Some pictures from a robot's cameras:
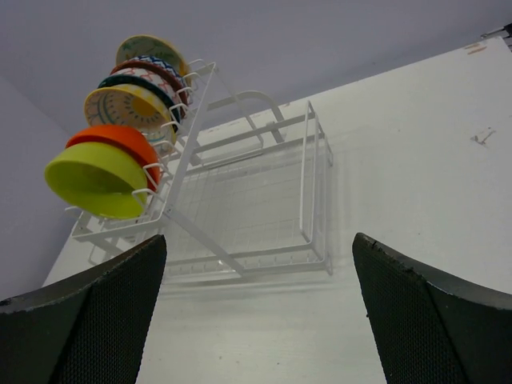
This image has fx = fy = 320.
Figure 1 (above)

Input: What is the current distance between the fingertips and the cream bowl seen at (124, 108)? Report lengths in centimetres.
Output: approximately 38.4 cm
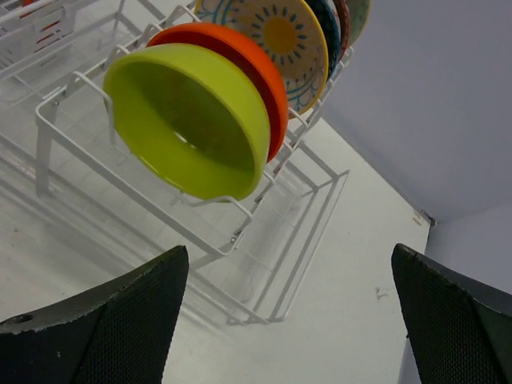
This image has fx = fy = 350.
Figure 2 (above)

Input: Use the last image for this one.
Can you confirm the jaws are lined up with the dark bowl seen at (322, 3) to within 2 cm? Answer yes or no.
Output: no
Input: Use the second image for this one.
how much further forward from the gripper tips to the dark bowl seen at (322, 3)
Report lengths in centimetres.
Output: approximately 20.3 cm
